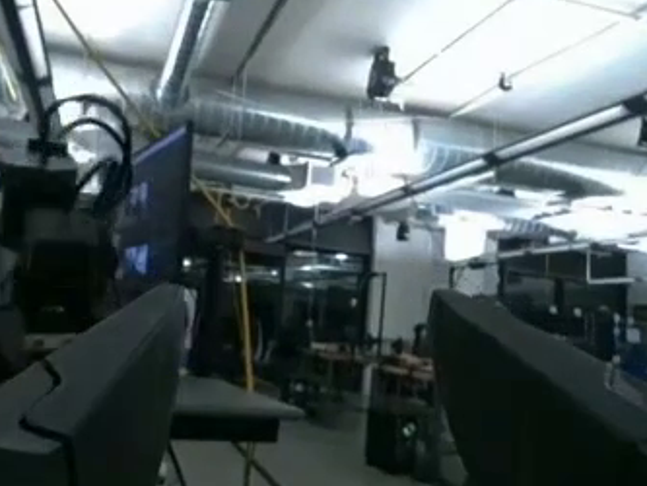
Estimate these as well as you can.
How far from the camera would you say pixel [381, 129] is?
(a) 4.45 m
(b) 2.16 m

a

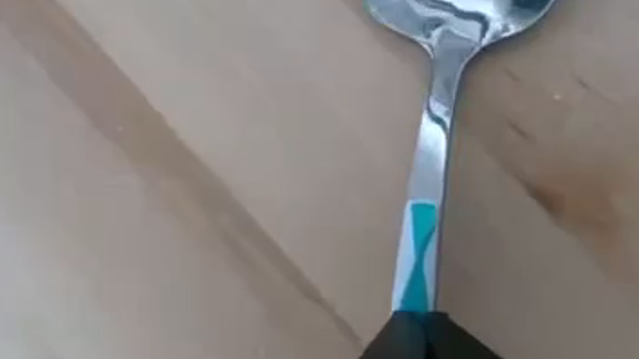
How far from the camera would you say pixel [201, 134] is?
(a) 0.13 m
(b) 0.27 m

a

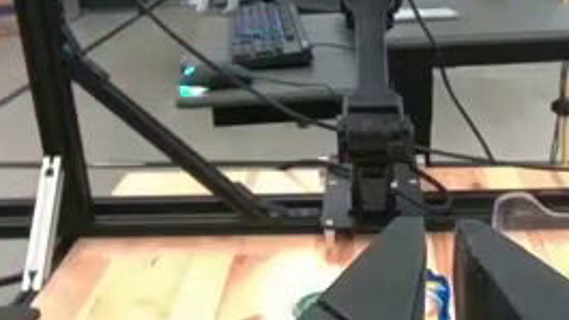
How far from the camera would you say pixel [59, 119] is?
(a) 0.67 m
(b) 1.27 m

a

